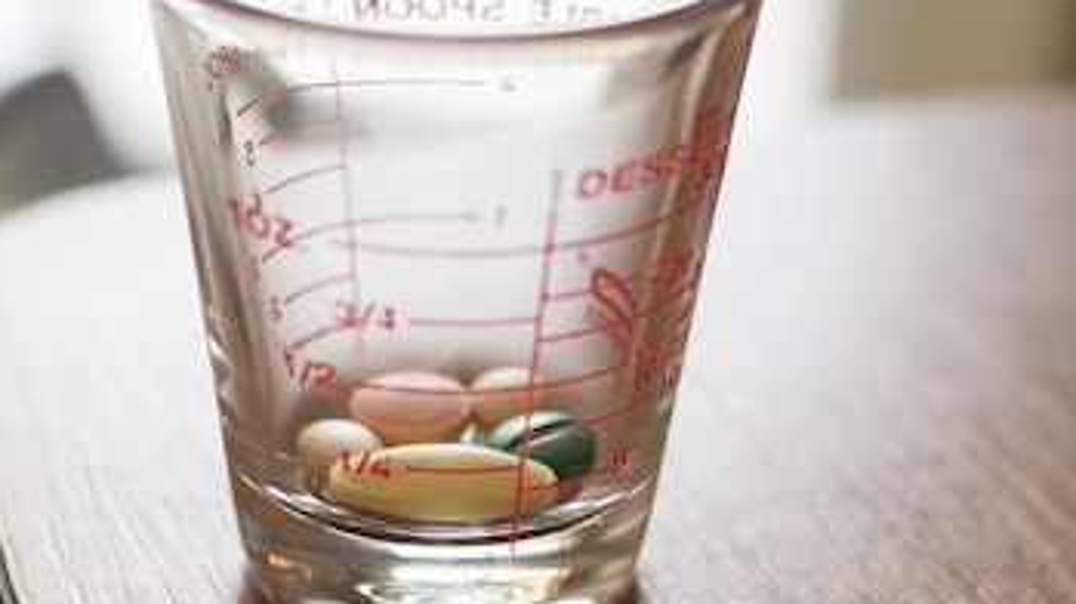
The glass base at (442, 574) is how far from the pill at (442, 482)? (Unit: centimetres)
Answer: 0.7 cm
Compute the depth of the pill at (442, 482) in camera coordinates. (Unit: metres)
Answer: 0.293 m
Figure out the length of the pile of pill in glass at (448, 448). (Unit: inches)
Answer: 0.9 in
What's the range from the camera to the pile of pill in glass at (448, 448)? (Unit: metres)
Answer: 0.294 m
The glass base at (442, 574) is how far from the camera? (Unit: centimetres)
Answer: 29.2 cm
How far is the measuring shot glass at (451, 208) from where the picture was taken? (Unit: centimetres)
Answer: 28.8 cm
